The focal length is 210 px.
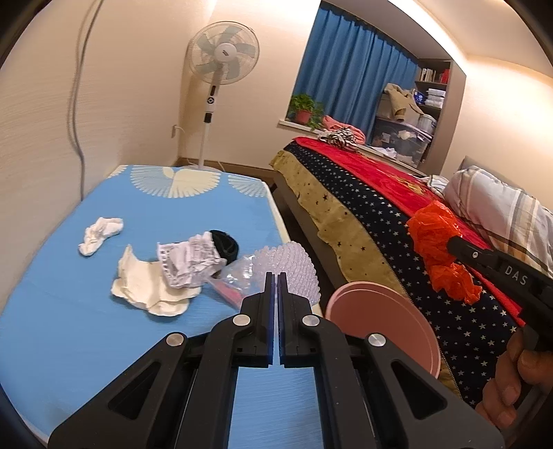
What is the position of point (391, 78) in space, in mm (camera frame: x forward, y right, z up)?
(1999, 1503, 1929)

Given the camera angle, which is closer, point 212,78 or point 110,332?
point 110,332

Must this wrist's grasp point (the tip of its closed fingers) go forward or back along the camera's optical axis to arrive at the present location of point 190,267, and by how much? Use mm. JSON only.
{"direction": "forward", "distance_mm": 117}

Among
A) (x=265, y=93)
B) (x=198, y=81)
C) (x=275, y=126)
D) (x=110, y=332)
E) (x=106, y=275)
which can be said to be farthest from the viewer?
(x=275, y=126)

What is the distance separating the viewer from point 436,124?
1896 mm

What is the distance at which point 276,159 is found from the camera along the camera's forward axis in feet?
4.331

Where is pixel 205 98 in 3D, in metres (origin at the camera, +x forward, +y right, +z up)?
(1.311, -0.525, 0.940)

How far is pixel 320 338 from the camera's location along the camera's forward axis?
0.221 feet

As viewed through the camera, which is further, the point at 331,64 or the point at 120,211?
the point at 331,64

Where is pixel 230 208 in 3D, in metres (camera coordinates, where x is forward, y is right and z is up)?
(0.474, -0.104, 0.038)

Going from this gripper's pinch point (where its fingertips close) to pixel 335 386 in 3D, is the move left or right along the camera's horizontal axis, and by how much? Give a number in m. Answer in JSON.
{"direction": "right", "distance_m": 0.017}

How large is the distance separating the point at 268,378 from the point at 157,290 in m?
0.169

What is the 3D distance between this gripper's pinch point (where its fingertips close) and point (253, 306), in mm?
40

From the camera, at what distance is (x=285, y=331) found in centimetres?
7.7

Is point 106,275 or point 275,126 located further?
point 275,126

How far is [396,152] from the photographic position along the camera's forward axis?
2044 mm

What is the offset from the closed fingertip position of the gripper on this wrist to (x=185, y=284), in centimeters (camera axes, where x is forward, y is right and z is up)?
(10.1, -10.8, -3.5)

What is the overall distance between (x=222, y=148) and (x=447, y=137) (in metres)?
2.698

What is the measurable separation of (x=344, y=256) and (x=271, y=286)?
0.528 m

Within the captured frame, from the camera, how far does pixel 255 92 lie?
1.375 meters

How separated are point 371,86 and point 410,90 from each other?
62.8cm

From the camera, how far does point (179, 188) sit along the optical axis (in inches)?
19.76

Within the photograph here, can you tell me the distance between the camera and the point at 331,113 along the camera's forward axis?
2.171 meters

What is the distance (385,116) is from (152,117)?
2.444 metres

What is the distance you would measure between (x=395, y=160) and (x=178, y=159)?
6.930ft

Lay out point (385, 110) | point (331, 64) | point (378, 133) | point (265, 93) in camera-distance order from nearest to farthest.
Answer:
point (265, 93)
point (331, 64)
point (385, 110)
point (378, 133)

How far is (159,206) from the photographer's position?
410mm
